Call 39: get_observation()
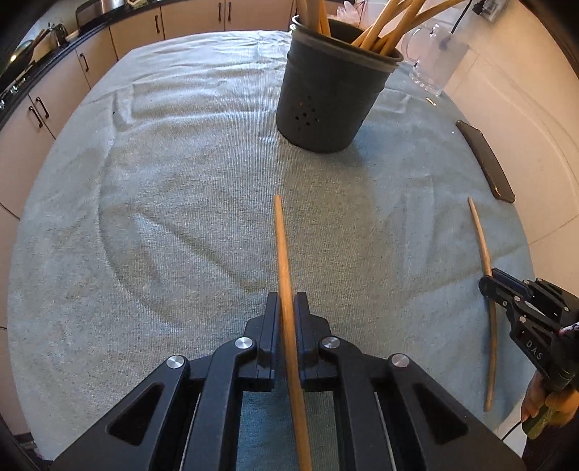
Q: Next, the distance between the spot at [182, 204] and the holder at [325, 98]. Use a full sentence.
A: The Euclidean distance from the spot at [182, 204] to the holder at [325, 98] measures 122mm.
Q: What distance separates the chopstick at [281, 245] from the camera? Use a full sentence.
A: The distance from the camera to the chopstick at [281, 245] comes out to 135mm.
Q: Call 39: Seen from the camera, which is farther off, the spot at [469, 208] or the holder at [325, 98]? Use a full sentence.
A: Of the spot at [469, 208] and the holder at [325, 98], the one farther from the camera is the spot at [469, 208].
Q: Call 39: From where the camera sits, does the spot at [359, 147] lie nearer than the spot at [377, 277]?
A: no
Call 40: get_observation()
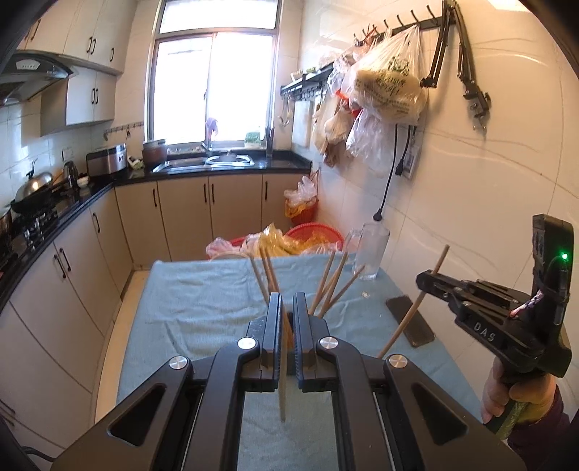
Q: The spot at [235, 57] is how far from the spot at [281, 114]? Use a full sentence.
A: distance from the spot at [281, 114] to the spot at [235, 57] is roughly 733mm
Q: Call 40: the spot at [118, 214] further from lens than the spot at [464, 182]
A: yes
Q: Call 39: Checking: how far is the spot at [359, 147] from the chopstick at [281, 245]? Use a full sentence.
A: Measured in 3D, the distance from the spot at [359, 147] to the chopstick at [281, 245] is 128mm.
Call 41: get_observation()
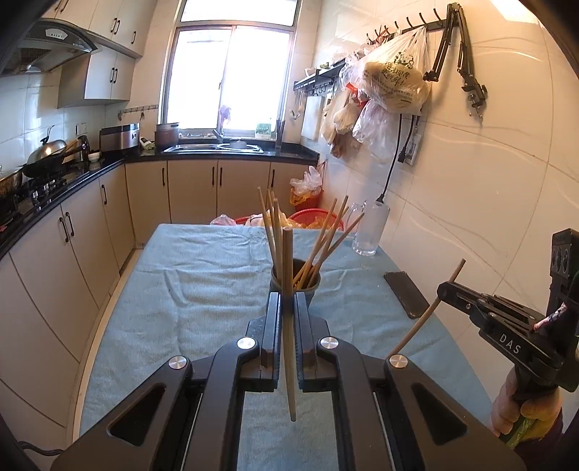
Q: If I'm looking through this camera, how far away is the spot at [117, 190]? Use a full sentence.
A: From where the picture was taken, the spot at [117, 190] is about 1156mm away.
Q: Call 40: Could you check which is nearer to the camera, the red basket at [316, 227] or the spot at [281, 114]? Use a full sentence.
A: Of the red basket at [316, 227] and the spot at [281, 114], the one in front from the camera's view is the red basket at [316, 227].
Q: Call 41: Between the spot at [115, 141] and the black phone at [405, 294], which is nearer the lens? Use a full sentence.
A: Between the black phone at [405, 294] and the spot at [115, 141], the one that comes first in depth is the black phone at [405, 294].
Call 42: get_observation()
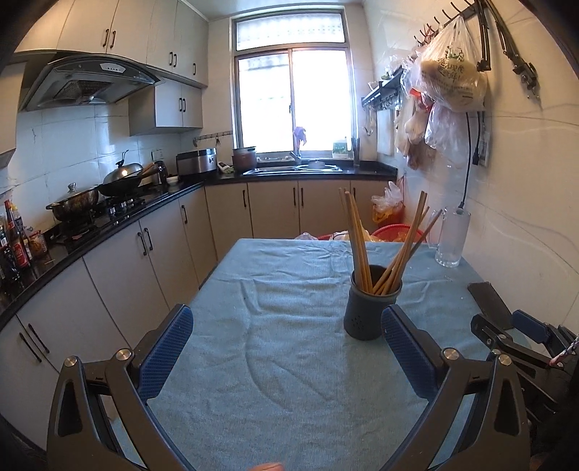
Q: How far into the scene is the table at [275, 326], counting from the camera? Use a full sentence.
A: The distance from the camera to the table at [275, 326] comes out to 364mm.
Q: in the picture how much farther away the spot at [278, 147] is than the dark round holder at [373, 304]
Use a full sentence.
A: The spot at [278, 147] is more remote from the camera than the dark round holder at [373, 304] by 1746mm.
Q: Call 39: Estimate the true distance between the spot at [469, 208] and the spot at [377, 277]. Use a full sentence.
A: The distance from the spot at [469, 208] to the spot at [377, 277] is 168mm.
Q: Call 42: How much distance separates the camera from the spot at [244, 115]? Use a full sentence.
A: The z-distance from the camera to the spot at [244, 115] is 1927mm.
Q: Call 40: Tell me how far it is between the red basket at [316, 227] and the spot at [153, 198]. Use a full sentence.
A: The red basket at [316, 227] and the spot at [153, 198] sit about 1115mm from each other.
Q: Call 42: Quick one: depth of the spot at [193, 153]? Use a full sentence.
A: The camera is separated from the spot at [193, 153] by 1477mm.
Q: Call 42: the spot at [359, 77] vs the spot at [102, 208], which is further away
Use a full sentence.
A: Of the spot at [359, 77] and the spot at [102, 208], the more distant from the viewpoint is the spot at [359, 77].
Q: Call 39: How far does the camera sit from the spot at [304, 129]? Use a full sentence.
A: Along the camera's viewing axis, the spot at [304, 129] is 156mm out.
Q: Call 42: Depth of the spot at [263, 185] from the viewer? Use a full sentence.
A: The spot at [263, 185] lies at roughly 1549mm from the camera.
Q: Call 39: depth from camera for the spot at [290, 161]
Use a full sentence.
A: The depth of the spot at [290, 161] is 168mm.
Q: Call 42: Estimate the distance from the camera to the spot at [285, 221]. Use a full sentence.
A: The camera sees the spot at [285, 221] at a depth of 1639mm.
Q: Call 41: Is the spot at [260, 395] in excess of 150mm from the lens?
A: yes
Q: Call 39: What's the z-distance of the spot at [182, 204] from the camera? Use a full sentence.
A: The depth of the spot at [182, 204] is 142mm.
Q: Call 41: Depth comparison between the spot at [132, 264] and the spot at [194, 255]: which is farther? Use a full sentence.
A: Given the spot at [132, 264] and the spot at [194, 255], the farther one from the lens is the spot at [132, 264].
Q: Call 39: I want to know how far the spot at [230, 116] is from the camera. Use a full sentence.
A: The z-distance from the camera to the spot at [230, 116] is 180mm.
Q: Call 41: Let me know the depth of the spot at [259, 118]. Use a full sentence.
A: The depth of the spot at [259, 118] is 1842mm.
